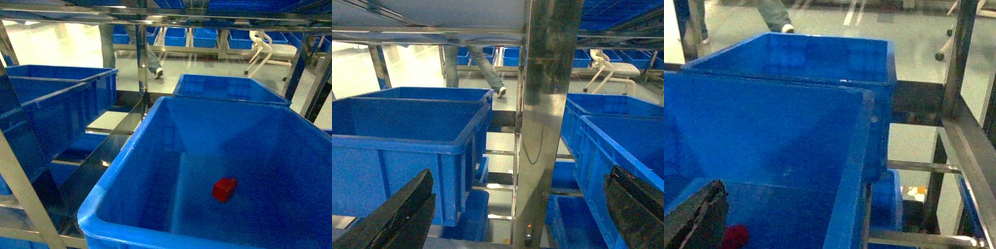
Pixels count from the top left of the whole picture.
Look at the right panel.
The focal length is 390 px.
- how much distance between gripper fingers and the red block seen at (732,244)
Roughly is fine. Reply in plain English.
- The separation between the fingertips and the red block seen at (732,244) measures 38 cm.
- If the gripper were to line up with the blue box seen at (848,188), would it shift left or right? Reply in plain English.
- Horizontally, the blue box seen at (848,188) is offset from the gripper to the left.
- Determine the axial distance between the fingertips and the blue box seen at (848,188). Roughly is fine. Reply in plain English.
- The fingertips would draw even with the blue box seen at (848,188) after a forward move of 14 cm.
